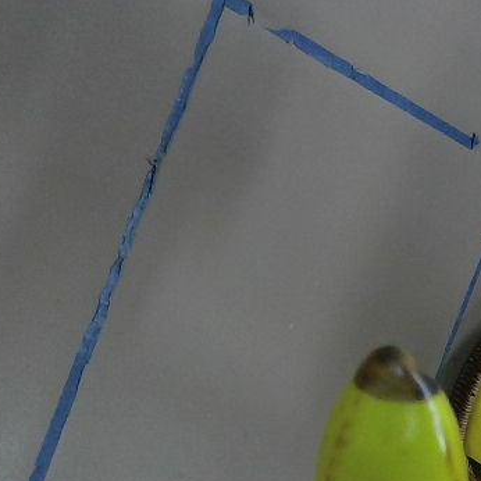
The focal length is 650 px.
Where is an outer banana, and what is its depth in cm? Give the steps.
Location: (391, 476)
Edge pixels: (324, 439), (460, 439)
Size in pixels = 460 - 324 = 136 px
True size ≈ 3.5 cm
Depth = focal length × true size / size in pixels = 650 × 3.5 / 136 = 16.7 cm
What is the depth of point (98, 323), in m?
0.393
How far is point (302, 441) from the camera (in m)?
0.549
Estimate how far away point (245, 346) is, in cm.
47.8
